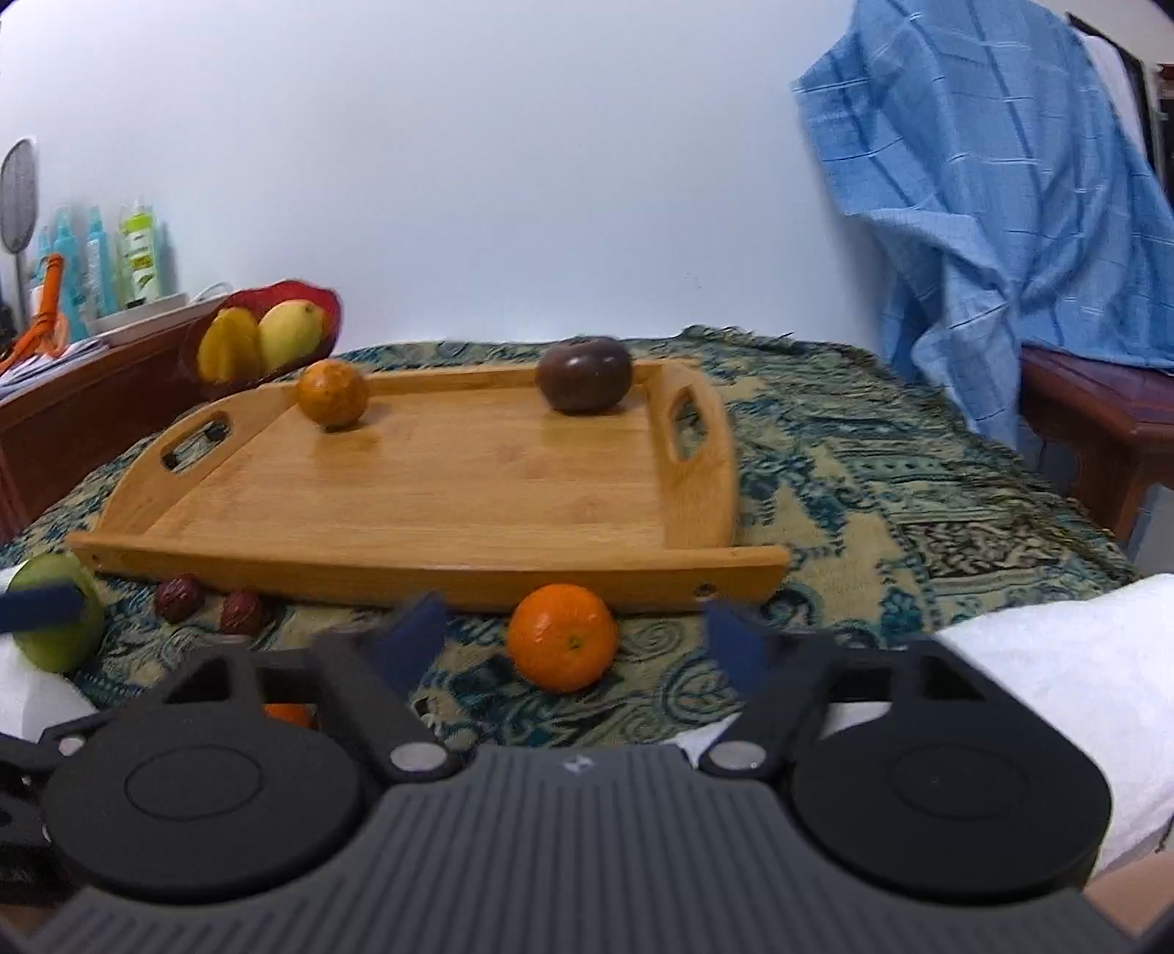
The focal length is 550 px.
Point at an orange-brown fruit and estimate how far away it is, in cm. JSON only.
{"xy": [333, 393], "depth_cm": 34.6}
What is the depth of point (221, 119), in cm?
62.8
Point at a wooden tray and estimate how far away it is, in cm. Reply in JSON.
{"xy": [441, 500], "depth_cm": 27.4}
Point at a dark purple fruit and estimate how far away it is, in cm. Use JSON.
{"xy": [584, 375], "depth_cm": 34.6}
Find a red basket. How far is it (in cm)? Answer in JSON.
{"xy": [331, 306], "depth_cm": 61.4}
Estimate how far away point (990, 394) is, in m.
0.48
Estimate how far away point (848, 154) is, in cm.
58.9
